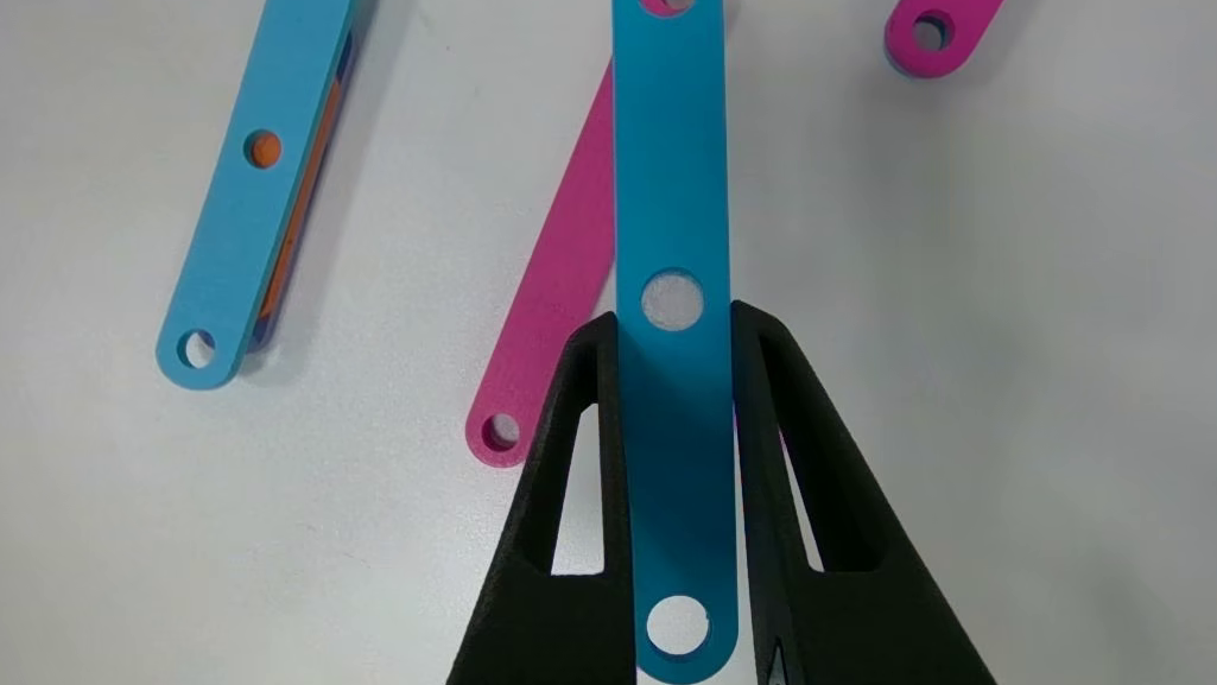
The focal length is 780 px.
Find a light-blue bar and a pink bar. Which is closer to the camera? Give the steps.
Light-blue bar: at (674, 171), depth ≈ 12.6 cm
Pink bar: at (561, 276), depth ≈ 18.2 cm
Comparison: 12.6 < 18.2
Closer to the camera: light-blue bar
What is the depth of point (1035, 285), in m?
0.180
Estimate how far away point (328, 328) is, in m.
0.193
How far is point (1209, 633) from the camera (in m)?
0.177
